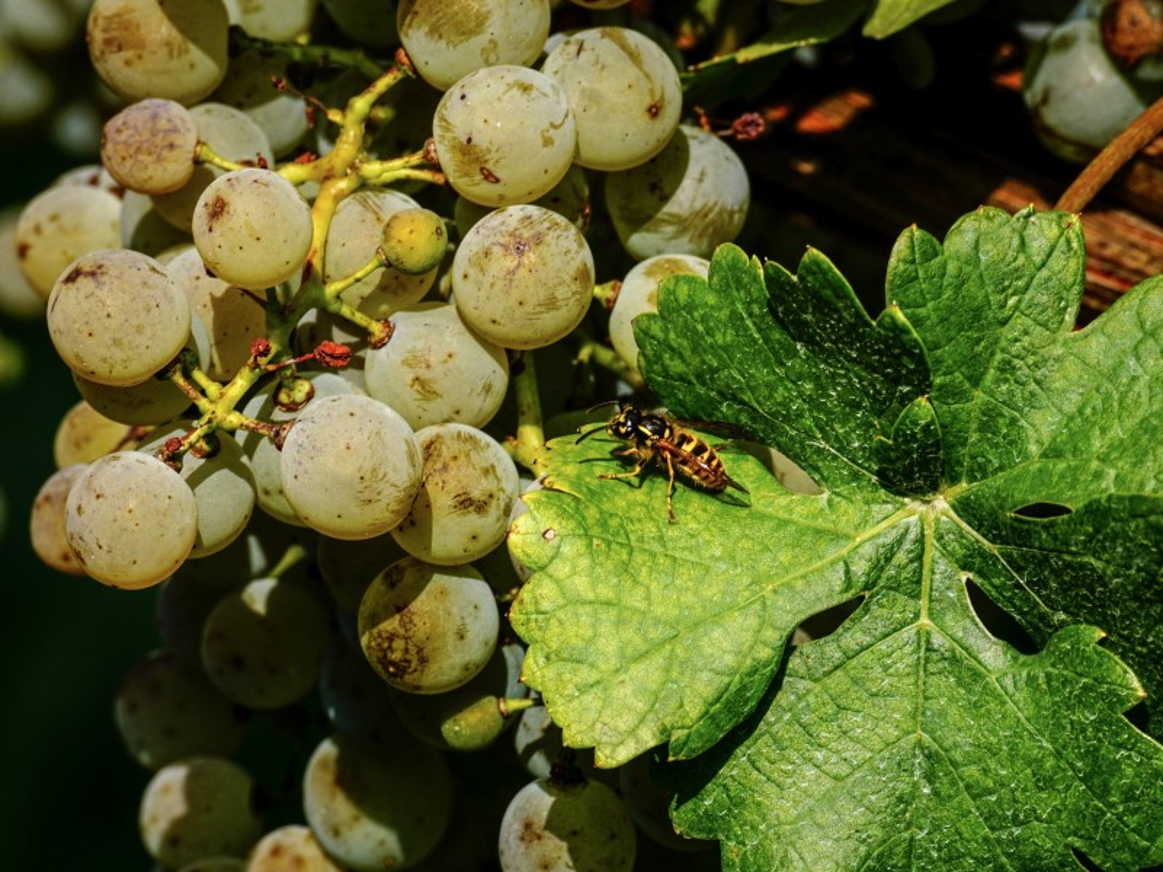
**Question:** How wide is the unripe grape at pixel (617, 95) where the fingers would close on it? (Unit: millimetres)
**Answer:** 14 mm

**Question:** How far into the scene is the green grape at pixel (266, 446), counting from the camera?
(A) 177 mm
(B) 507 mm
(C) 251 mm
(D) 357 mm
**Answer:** A

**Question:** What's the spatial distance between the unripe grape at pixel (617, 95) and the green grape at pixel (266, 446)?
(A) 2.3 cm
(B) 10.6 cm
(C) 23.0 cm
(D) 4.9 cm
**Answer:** D

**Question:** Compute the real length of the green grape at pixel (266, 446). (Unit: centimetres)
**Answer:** 1.4 cm

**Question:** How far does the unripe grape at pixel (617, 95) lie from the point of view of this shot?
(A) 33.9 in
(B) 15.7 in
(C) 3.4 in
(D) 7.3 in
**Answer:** D

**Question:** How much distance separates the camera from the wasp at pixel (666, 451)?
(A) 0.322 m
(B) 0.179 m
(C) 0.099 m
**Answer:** B

